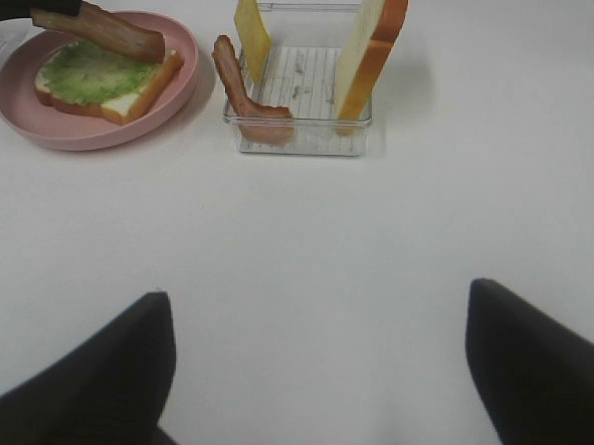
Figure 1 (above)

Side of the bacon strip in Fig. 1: left.
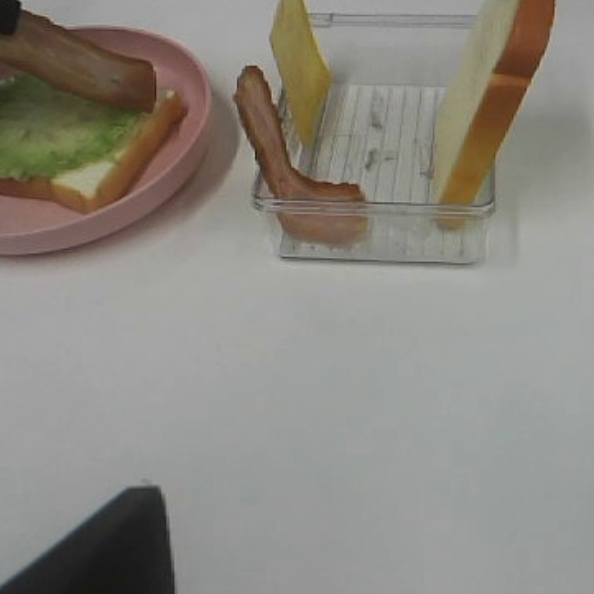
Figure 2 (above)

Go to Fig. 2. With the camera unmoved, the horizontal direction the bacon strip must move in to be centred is right.
